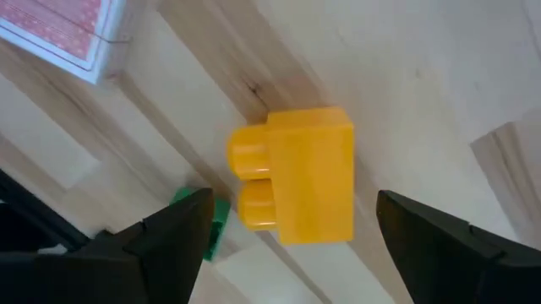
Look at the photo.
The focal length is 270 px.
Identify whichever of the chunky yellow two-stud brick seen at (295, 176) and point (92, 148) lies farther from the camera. point (92, 148)
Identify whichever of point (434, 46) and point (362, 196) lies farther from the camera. point (362, 196)
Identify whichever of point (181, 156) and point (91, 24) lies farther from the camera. point (181, 156)
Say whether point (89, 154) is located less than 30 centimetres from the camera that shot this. yes
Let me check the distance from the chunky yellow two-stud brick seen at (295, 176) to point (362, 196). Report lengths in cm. 6.2 centimetres
